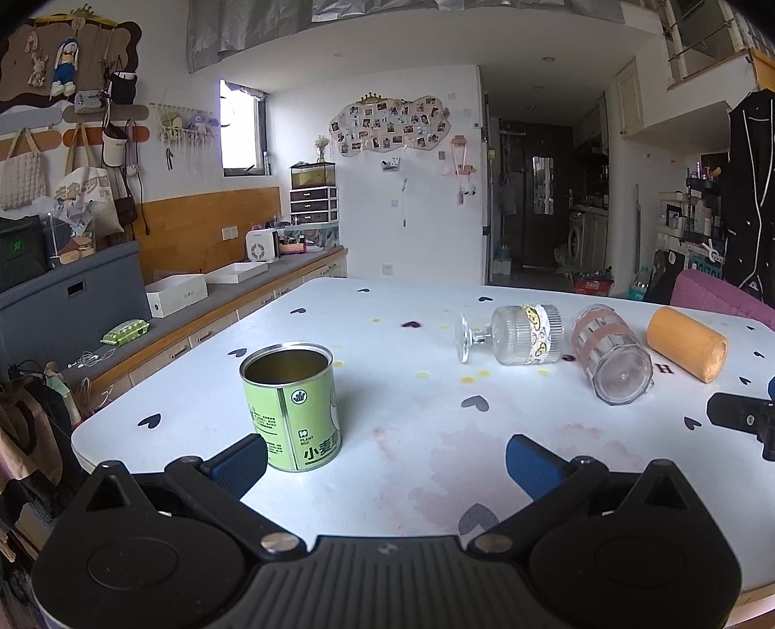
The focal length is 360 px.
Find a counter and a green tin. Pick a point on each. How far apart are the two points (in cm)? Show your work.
Counter: at (213, 310), depth ≈ 141.8 cm
Green tin: at (291, 407), depth ≈ 24.4 cm
Difference in the image plane ≈ 70.9 cm
Depth difference = 141.8 - 24.4 = 117.4 cm
Distance = √(difference in the image plane² + depth difference²) = √(70.9² + 117.4²) = 137.1 cm
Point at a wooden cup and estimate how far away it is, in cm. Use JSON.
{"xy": [687, 344], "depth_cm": 35.2}
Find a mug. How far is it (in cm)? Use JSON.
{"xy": [612, 361], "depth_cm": 30.8}
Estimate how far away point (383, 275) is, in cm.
276.6
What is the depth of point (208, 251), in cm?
203.8
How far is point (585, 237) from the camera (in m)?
3.097
